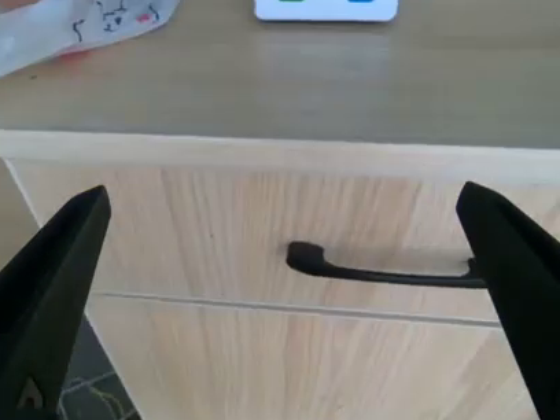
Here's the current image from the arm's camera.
> Which has the larger depth value, the point at (x=87, y=361) or the point at (x=486, y=243)?
the point at (x=87, y=361)
> Give me the direct distance from the point at (x=498, y=3) to the point at (x=10, y=165). Use mm.
340 mm
> Depth of the point at (x=498, y=3) from the viewer (mm)?
336 mm
> The point at (x=10, y=165) — depth (mm)?
235 mm
> The point at (x=144, y=126) — depth (mm)?
234 mm
> Please determine how far apart the point at (x=114, y=279) and the point at (x=144, y=126) are. Use mm.
133 mm
